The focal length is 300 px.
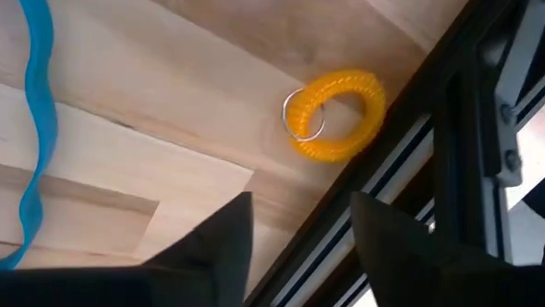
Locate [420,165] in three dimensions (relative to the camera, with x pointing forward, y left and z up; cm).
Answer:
(16.3, -8.2, -0.7)

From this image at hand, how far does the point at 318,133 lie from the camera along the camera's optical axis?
15.1cm

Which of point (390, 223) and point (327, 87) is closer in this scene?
point (390, 223)

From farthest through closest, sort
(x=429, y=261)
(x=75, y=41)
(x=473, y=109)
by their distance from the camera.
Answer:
1. (x=473, y=109)
2. (x=75, y=41)
3. (x=429, y=261)

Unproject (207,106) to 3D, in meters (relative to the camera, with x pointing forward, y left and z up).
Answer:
(0.128, 0.028, 0.020)

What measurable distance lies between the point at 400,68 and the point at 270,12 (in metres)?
0.07

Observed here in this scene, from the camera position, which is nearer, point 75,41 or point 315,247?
point 75,41

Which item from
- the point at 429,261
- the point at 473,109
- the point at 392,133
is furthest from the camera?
the point at 392,133

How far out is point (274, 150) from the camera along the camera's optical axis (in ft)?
0.48

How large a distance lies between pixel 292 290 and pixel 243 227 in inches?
5.29

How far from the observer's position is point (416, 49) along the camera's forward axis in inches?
5.53

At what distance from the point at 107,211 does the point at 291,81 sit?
0.10 metres

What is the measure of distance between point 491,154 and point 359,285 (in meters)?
0.12

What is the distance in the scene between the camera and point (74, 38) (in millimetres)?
104

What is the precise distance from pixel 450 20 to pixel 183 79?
12.5 cm

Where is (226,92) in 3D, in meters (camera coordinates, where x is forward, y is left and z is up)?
(0.127, 0.019, 0.026)

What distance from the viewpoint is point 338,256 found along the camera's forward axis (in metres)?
0.19

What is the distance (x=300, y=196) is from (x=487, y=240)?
8.8 cm

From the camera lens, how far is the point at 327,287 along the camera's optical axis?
7.98 inches

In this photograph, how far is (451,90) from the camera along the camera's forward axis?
0.14 metres

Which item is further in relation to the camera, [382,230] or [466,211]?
[466,211]

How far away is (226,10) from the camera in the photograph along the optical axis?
0.11 m

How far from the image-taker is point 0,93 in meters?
0.11
